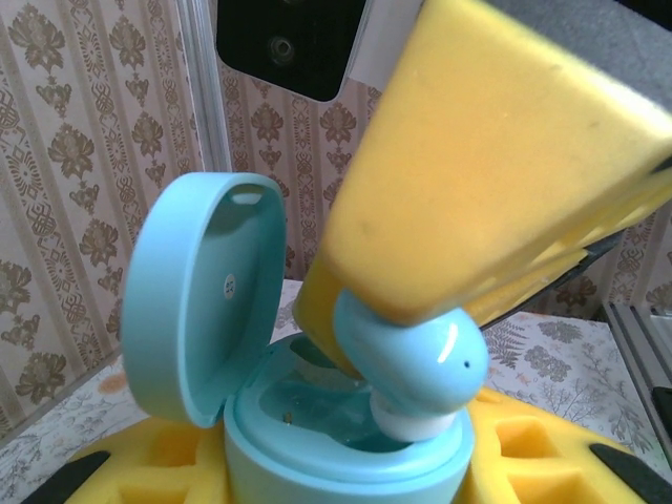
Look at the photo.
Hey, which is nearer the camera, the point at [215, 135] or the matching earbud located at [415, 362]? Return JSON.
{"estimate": "matching earbud located at [415, 362]"}
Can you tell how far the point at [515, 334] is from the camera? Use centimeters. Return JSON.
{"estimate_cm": 62}
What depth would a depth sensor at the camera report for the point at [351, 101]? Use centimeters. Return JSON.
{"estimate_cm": 70}
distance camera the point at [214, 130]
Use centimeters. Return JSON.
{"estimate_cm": 79}
